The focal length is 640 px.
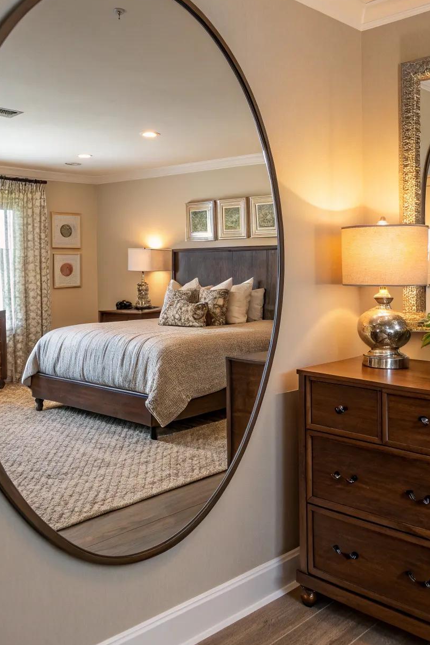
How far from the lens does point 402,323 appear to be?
101 inches

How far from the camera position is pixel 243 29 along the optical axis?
2398 mm

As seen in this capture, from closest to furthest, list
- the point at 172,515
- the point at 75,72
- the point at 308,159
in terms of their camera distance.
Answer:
the point at 75,72, the point at 172,515, the point at 308,159

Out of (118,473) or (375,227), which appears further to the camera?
(375,227)

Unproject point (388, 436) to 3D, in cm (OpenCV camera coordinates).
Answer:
(62, 41, 230)

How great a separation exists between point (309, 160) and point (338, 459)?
124cm

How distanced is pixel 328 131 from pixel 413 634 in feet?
6.64

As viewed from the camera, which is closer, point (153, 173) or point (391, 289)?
point (153, 173)

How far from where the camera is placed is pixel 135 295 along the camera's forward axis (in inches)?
81.7

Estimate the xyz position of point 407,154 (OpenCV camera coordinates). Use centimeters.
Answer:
(85, -74, 277)

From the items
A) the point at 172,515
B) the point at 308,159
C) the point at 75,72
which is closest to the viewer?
the point at 75,72

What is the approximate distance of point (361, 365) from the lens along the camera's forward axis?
2665 mm

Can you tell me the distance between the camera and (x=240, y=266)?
2356 millimetres

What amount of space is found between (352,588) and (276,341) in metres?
0.98

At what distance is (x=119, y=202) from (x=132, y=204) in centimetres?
5

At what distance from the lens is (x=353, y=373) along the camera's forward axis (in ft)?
8.12

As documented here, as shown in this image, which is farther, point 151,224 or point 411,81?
point 411,81

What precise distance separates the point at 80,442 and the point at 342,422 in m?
1.01

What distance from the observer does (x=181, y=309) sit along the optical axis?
217 centimetres

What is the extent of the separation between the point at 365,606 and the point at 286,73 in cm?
210

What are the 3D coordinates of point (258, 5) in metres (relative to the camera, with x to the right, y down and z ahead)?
(0.17, -1.24, 2.44)

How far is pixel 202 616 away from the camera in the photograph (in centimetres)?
240

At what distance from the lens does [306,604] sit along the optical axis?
2609 millimetres
